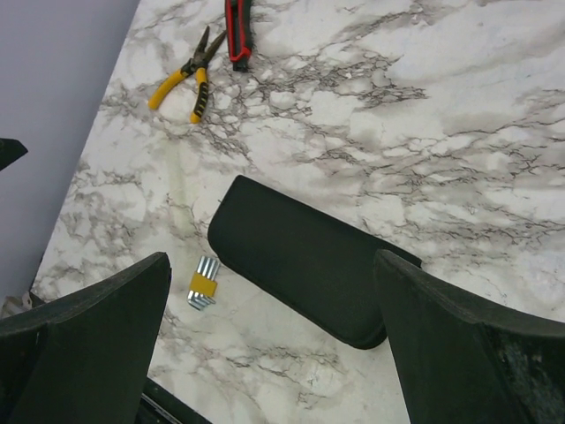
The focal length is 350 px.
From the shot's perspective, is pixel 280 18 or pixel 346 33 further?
pixel 280 18

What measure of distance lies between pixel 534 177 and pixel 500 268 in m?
0.079

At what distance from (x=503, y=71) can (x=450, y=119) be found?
59 millimetres

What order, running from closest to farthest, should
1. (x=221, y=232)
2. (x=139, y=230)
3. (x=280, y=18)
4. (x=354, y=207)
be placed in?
1. (x=354, y=207)
2. (x=221, y=232)
3. (x=280, y=18)
4. (x=139, y=230)

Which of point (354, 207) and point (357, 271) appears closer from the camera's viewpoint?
point (357, 271)

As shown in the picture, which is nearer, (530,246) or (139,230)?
(530,246)

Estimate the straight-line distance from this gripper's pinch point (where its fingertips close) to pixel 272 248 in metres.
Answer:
0.198

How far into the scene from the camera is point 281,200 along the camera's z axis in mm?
356

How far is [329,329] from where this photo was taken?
29.8 cm

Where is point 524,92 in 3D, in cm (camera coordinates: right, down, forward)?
(20.4, -10.3, 29.2)

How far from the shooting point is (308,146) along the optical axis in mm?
383

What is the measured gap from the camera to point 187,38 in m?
0.535

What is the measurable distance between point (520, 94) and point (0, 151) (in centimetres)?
42.7

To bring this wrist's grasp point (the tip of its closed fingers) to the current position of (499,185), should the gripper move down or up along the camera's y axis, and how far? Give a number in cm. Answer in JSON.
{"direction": "up", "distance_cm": 4.4}

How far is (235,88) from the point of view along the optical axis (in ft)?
1.504

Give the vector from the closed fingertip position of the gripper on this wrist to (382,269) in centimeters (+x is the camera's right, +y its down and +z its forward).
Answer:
(4.3, 0.2, -1.7)

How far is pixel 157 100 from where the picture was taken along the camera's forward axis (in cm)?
52.1

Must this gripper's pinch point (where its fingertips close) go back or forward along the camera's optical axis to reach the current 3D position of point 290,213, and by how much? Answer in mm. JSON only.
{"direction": "forward", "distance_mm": 199}

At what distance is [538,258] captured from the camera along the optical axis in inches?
10.25

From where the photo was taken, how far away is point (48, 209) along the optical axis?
62.6 cm

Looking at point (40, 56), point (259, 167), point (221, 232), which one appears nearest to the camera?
point (221, 232)

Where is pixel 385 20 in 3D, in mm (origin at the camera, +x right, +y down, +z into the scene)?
(109, -210, 374)

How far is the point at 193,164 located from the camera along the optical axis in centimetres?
46.2

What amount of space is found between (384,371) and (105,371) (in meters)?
0.257

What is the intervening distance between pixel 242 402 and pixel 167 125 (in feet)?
1.246

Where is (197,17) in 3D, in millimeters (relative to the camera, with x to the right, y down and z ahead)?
(-137, -307, 536)

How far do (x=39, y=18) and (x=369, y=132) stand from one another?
1.895 feet
